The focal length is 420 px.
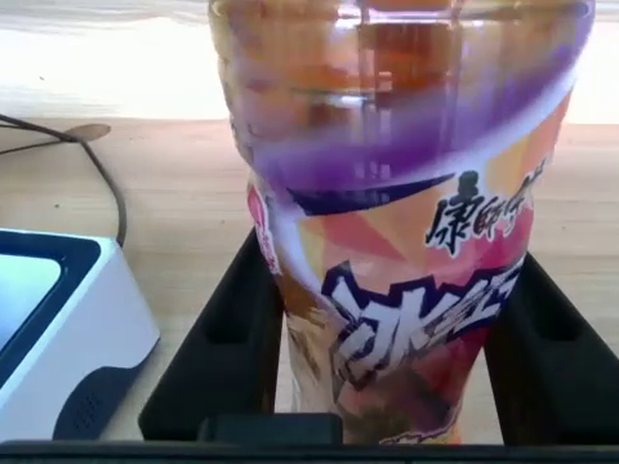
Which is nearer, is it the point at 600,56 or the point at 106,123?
the point at 600,56

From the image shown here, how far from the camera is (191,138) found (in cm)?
45.6

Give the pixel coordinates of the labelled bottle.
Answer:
(400, 193)

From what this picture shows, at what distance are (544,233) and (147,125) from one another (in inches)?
16.36

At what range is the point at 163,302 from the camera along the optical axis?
263mm

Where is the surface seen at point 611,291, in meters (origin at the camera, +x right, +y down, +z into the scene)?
(0.187, 0.037, 0.247)

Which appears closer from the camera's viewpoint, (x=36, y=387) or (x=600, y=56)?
(x=36, y=387)

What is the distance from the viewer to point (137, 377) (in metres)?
0.211

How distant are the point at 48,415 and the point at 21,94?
0.484 meters

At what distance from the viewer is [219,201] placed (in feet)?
1.157

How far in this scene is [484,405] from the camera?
19.2cm

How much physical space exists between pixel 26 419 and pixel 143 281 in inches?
5.63

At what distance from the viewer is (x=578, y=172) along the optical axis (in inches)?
13.99

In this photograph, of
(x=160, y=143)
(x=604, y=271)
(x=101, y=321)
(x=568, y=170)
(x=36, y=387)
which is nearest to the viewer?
(x=36, y=387)

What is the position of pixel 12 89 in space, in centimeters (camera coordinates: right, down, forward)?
(-33.4, -16.1, 50.7)

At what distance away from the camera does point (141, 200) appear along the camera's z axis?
1.184 ft

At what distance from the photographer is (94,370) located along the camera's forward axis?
17.2 cm

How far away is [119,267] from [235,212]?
0.520 feet
